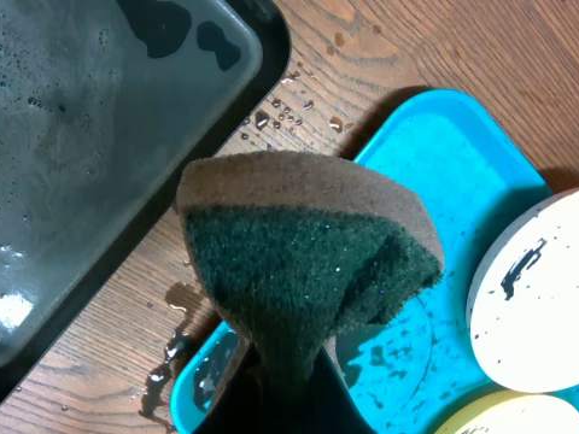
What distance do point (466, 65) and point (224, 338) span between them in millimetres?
249

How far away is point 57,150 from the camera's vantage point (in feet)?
0.69

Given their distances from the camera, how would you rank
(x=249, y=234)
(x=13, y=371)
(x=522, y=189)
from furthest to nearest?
(x=522, y=189), (x=13, y=371), (x=249, y=234)

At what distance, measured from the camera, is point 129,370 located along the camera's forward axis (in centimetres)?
26.0

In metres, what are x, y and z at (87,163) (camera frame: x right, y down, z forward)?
(-0.113, -0.030, 0.216)

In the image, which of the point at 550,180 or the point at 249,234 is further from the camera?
the point at 550,180

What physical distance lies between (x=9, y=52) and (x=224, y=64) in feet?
0.35

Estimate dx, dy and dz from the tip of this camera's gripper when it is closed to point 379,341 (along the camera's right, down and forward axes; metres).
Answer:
(0.072, 0.063, 0.209)

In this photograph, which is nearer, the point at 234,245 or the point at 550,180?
the point at 234,245

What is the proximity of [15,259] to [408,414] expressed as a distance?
12.45 inches

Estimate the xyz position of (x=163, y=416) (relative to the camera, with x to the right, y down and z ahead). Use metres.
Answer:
(-0.090, 0.142, 0.276)

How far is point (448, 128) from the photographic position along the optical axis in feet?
0.89

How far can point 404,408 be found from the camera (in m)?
0.33

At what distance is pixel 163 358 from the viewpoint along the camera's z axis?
0.26 meters

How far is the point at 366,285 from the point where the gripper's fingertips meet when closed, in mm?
34

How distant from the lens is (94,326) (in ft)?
0.81

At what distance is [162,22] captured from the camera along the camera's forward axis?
207mm

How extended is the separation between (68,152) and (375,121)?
187mm

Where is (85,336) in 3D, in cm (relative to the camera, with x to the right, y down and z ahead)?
(-13.0, 7.6, 24.6)

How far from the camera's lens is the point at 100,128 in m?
0.21

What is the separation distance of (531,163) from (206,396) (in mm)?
285

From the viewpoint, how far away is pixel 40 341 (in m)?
0.22

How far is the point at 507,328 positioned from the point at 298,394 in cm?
31.6

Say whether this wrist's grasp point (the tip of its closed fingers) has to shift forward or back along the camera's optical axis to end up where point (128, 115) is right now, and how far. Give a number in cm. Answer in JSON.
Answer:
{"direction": "forward", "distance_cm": 12.0}

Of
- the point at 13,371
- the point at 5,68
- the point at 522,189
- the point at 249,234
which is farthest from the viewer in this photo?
the point at 522,189

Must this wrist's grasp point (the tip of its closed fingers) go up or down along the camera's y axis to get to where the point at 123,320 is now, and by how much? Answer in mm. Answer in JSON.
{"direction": "down", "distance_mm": 33}

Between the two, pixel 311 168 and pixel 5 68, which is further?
pixel 5 68
